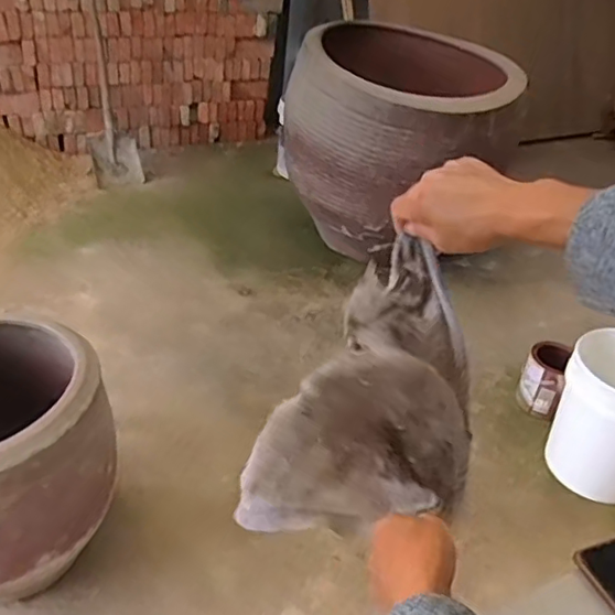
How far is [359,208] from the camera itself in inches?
88.36

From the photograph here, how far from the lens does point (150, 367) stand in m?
1.983

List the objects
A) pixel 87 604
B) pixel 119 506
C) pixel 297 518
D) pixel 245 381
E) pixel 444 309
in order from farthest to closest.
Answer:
pixel 245 381 > pixel 119 506 > pixel 87 604 > pixel 444 309 > pixel 297 518

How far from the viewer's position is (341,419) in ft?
1.732

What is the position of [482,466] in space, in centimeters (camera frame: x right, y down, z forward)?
(47.4, 43.2, 173.6)

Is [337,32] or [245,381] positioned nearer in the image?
[245,381]

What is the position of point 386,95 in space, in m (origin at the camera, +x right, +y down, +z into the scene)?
(0.251, -0.676, 2.041)

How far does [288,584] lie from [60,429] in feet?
2.217

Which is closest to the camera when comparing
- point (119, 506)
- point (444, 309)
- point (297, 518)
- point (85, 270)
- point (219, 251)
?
point (297, 518)

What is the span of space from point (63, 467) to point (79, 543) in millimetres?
213

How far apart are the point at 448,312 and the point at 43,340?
3.496 ft

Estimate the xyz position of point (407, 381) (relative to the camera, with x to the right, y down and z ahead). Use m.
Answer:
(0.083, 0.062, 0.530)

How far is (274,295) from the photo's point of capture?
2.413 meters

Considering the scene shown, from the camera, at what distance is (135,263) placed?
2451 mm

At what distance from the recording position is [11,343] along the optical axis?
1356 mm

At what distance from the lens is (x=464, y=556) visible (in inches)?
59.00

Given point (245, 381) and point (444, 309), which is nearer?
point (444, 309)

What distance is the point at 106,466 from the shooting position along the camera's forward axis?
48.79 inches

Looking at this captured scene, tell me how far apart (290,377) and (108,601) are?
0.890 m

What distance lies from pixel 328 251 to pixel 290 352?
677 millimetres

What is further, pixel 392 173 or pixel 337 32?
pixel 337 32

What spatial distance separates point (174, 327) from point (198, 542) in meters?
0.783

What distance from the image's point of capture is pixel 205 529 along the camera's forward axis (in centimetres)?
156.7
